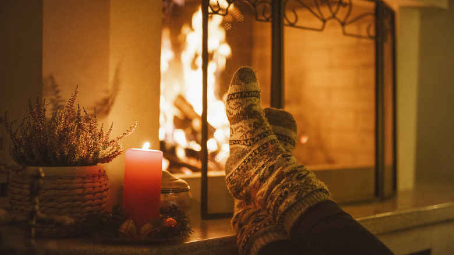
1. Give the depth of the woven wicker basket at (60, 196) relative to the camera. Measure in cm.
104.2 centimeters
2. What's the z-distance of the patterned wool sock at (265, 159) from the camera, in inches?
43.9 inches
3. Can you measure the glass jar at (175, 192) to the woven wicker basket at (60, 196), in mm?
251 millimeters
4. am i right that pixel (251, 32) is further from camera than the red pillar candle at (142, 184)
yep
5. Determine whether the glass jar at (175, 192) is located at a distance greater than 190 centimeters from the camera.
nope
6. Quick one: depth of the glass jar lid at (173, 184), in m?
1.226 meters
